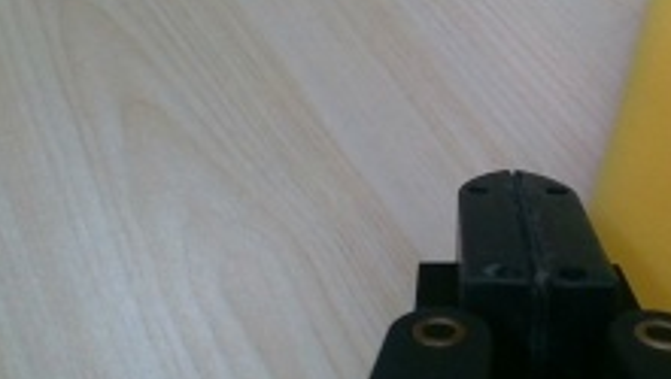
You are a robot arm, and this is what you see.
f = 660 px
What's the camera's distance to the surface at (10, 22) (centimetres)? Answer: 19.9 centimetres.
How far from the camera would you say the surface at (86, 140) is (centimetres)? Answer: 17.7 centimetres.
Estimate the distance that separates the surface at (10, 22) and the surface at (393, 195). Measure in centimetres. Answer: 12.4 centimetres.
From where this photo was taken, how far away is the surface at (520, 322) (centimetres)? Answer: 7.4 centimetres.
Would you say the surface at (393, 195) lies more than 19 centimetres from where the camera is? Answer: No.
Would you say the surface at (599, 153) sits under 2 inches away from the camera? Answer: No.
